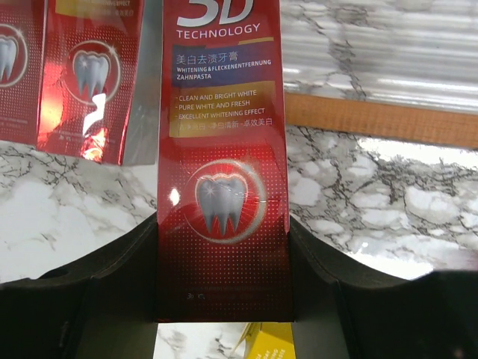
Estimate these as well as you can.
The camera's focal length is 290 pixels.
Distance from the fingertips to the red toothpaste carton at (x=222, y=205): three centimetres.
